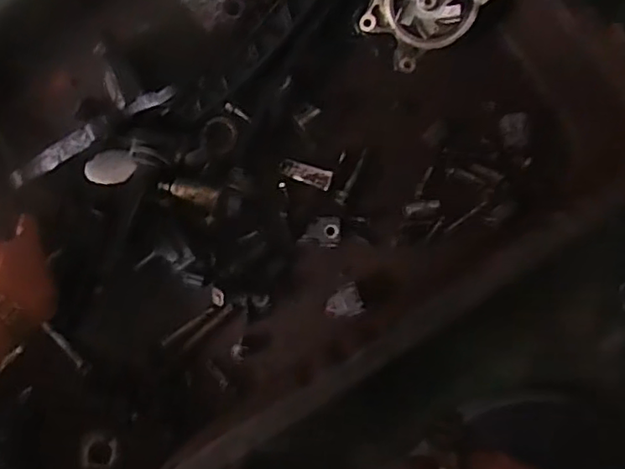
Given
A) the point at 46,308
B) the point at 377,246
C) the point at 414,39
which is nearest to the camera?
the point at 46,308

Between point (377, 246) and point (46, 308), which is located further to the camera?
point (377, 246)

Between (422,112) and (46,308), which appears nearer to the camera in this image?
(46,308)

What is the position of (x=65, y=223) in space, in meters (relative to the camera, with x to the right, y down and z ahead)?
(-0.242, -0.011, 0.590)

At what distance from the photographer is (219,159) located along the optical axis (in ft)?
1.917

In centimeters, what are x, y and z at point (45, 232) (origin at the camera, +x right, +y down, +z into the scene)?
(-26.0, -0.2, 58.4)

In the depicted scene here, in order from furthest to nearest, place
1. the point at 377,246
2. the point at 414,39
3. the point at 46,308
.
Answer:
the point at 377,246 → the point at 414,39 → the point at 46,308

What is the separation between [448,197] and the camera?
589 mm

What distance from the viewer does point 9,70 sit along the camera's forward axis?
0.572 metres

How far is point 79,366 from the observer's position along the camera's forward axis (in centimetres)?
57.4

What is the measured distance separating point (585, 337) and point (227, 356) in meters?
0.332

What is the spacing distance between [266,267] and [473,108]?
241mm

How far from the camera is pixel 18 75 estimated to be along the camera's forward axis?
578mm

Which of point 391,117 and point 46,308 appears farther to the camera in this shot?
point 391,117

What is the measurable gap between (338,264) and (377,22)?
219mm

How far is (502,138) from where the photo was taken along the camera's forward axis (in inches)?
23.01

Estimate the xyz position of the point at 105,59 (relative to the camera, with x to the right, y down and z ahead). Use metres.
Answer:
(-0.186, -0.157, 0.537)

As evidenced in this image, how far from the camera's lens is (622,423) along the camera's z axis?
612 millimetres

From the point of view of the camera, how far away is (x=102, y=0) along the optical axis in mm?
560

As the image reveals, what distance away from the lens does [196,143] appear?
57.7 centimetres

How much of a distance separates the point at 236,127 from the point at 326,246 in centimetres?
14.1

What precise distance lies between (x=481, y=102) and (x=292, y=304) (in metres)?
0.255

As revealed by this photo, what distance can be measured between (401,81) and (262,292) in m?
0.235
